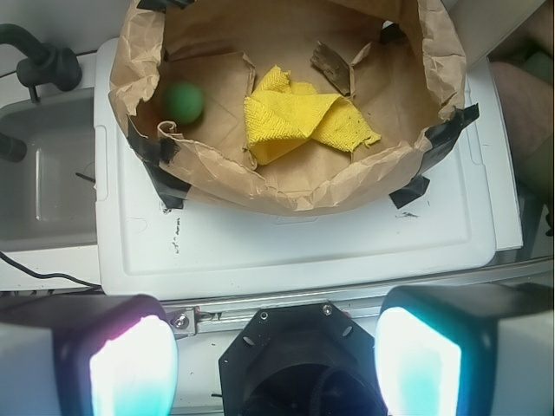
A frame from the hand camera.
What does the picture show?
A gripper's view of an open brown paper container taped with black tape on a white surface, holding a green ball and a yellow cloth, with a grey sink to the left.

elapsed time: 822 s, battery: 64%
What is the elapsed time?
822 s

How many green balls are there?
There is one green ball.

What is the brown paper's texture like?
Creased and crinkled

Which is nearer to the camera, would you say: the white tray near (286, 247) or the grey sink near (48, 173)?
The white tray

